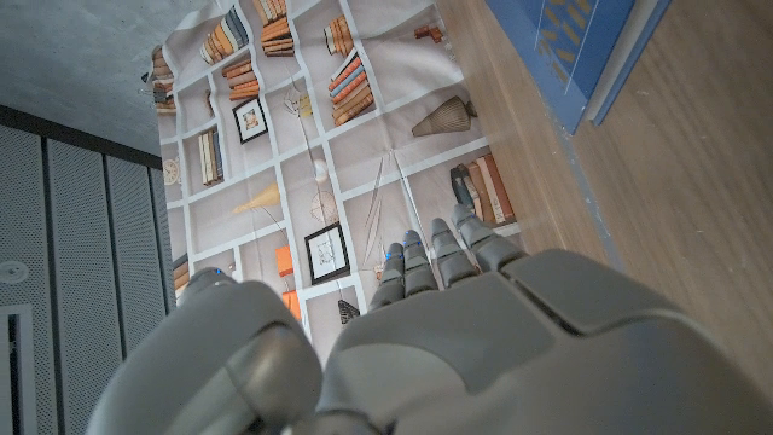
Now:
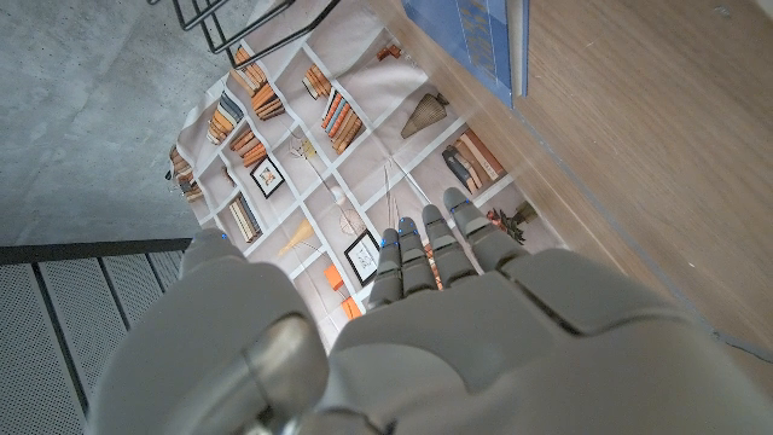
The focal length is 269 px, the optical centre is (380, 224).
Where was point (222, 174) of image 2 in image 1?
[203, 98]
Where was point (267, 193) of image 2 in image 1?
[244, 139]
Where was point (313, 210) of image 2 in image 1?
[287, 177]
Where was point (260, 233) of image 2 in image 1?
[221, 179]
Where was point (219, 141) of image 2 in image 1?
[212, 61]
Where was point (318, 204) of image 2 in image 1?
[295, 173]
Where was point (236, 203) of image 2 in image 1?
[207, 136]
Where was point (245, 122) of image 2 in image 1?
[247, 51]
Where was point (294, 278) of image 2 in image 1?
[240, 244]
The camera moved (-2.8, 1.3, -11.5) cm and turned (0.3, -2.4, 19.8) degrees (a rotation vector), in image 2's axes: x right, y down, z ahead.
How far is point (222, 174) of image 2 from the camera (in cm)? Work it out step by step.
Same point in image 1: (203, 98)
Lens distortion: small, but non-square pixels can throw off triangulation
Depth by eye ≈ 95.8 cm
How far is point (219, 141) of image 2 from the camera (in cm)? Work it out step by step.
Same point in image 1: (212, 61)
Lens distortion: small, but non-square pixels can throw off triangulation
Depth by eye ≈ 97.1 cm
